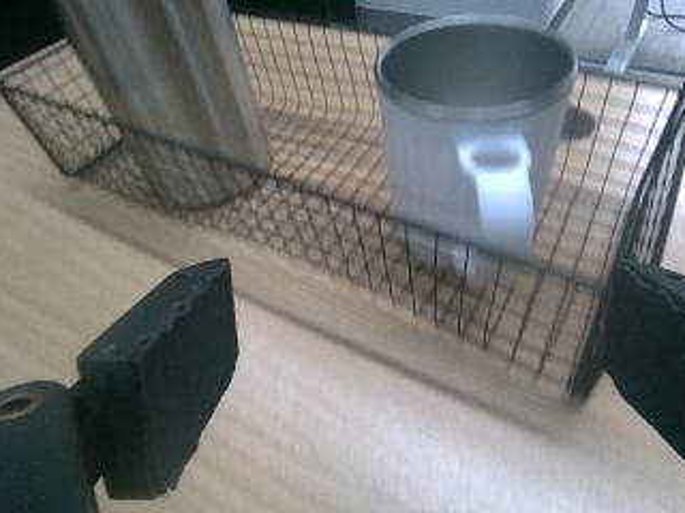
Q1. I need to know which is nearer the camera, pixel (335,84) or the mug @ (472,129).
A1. That would be the mug @ (472,129).

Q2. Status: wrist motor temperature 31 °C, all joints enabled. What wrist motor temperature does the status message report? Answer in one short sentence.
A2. The wrist motor temperature is 31 °C.

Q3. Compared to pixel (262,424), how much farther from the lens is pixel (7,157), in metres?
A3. Pixel (7,157) sits 0.186 meters further back.

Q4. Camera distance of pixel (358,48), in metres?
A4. Approximately 0.446 meters.

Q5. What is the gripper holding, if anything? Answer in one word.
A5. Nothing

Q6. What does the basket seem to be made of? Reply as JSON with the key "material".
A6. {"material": "metal wire"}

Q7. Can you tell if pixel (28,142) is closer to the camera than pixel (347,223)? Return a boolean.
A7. False

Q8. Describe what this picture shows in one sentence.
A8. A slightly blurry view past two dark gripper fingers shows a black wire basket on a light wood-look table, with a white mug and a shiny silver cylindrical container in it.

